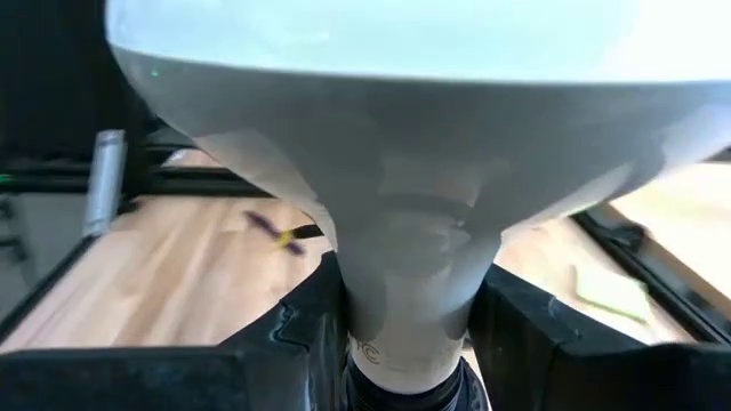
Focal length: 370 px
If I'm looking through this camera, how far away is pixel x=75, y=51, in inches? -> 19.4 in
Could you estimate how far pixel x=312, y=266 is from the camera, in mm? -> 437 mm
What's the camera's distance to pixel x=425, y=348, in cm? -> 8.7 cm
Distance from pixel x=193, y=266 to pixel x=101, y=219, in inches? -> 6.6 in
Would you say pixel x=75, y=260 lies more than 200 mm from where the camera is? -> yes
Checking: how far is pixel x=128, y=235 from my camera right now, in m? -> 0.454 m
